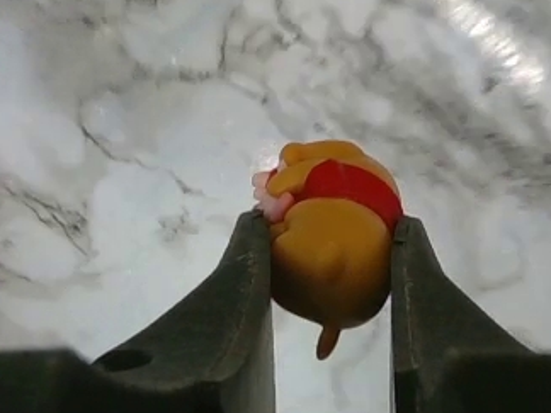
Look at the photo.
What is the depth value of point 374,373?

Approximately 30.9 centimeters.

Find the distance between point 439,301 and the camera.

Point 439,301 sits about 9.3 centimeters away.

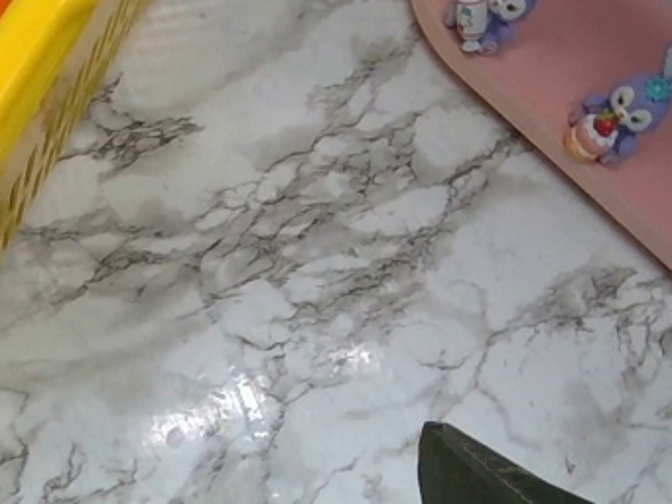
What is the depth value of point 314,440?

Approximately 42.0 centimeters.

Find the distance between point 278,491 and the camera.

Point 278,491 sits about 40.1 centimeters away.

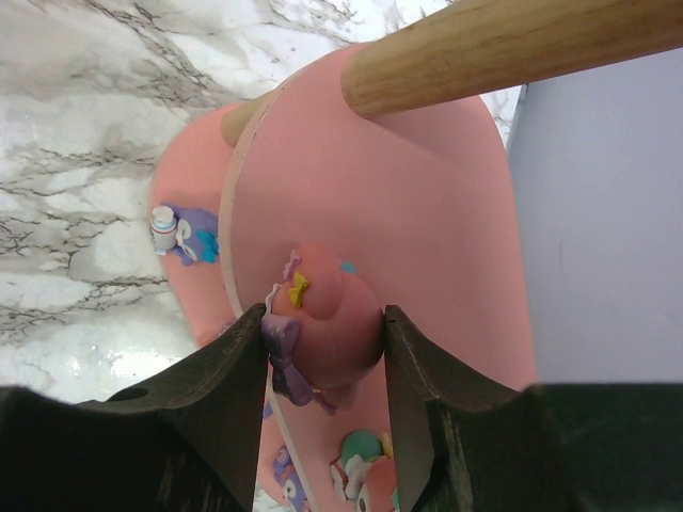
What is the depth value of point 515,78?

Approximately 12.6 centimeters.

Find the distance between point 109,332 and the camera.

Point 109,332 sits about 32.0 centimeters away.

